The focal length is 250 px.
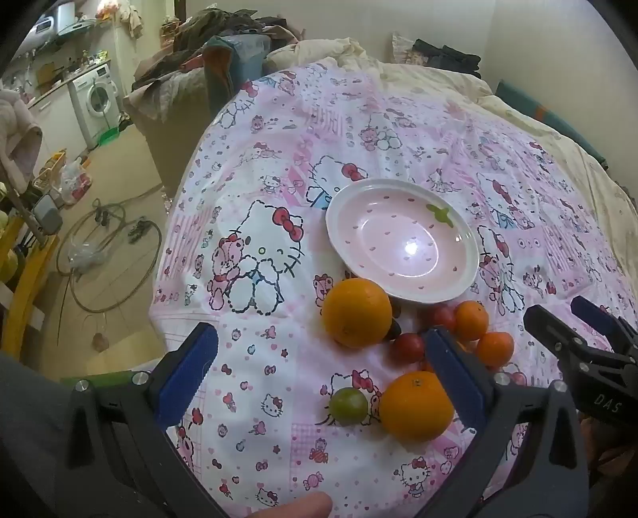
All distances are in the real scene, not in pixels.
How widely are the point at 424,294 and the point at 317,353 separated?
0.12 metres

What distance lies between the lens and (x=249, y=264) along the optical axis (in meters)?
0.23

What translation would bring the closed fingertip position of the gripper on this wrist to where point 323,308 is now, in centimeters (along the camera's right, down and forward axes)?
(0.3, 1.0, 7.3)

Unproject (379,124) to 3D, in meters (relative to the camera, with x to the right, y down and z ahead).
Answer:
(0.120, -0.268, 0.442)

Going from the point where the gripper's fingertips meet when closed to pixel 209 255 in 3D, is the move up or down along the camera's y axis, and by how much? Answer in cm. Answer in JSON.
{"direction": "up", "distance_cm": 3.5}

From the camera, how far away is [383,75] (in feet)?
2.61

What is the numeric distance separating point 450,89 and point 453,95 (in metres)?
0.09

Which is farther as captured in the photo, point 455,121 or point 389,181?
point 455,121

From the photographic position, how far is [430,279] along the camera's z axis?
26.6 cm

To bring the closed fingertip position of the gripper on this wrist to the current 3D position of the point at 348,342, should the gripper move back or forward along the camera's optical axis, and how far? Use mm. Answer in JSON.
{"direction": "forward", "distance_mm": 65}

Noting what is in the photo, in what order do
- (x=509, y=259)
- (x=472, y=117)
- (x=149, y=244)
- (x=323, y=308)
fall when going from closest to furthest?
(x=323, y=308), (x=509, y=259), (x=472, y=117), (x=149, y=244)

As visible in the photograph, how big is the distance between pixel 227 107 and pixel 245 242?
0.987 ft

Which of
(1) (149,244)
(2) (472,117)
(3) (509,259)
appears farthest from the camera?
(1) (149,244)

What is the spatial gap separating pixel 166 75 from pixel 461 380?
2.852ft

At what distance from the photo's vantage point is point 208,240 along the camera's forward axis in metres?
0.26

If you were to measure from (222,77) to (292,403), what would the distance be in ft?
1.73

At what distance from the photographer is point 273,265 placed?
0.24m

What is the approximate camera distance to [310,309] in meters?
0.22

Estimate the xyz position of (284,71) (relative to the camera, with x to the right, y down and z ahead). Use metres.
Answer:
(-0.087, -0.445, 0.468)

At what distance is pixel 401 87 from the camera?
2.432 ft

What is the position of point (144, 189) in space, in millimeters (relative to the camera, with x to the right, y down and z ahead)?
(-941, -355, 1034)

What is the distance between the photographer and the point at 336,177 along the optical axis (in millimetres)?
354

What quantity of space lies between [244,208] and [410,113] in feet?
1.79

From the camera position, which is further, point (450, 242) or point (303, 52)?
point (303, 52)

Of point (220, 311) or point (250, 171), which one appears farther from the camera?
point (250, 171)

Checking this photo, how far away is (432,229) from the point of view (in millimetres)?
317

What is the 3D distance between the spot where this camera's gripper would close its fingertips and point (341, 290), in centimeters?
7.0
